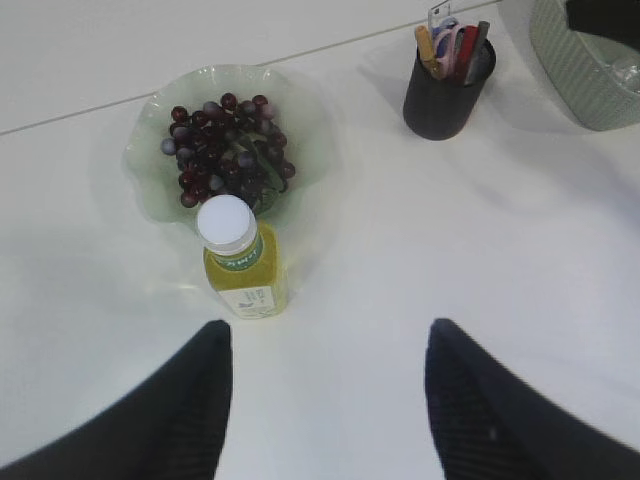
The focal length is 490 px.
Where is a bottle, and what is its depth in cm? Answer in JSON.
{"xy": [243, 267], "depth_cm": 38.2}
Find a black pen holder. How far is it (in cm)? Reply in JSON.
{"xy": [438, 105], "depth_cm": 54.0}
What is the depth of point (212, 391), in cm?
10.1
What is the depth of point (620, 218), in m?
0.559
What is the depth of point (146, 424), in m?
0.075
